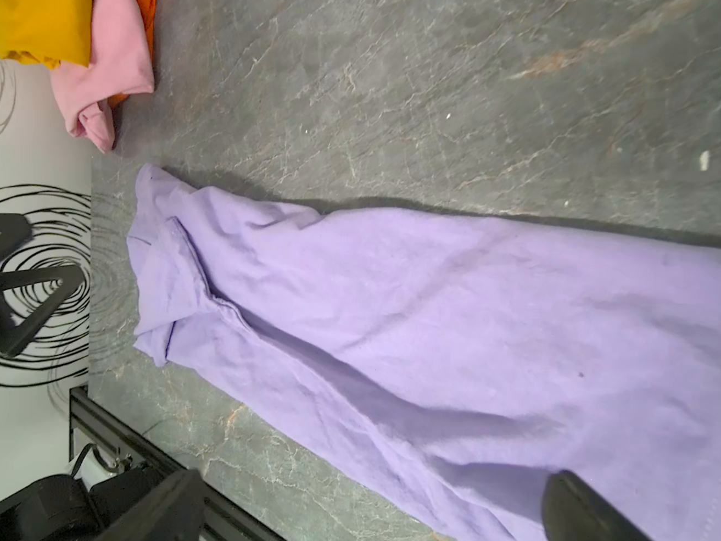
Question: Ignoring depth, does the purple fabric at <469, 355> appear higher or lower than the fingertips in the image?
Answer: Higher.

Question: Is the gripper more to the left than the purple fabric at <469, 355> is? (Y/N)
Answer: Y.

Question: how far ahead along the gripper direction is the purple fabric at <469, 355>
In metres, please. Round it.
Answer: About 0.13m.

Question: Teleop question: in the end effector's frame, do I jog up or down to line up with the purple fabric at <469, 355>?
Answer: Down.

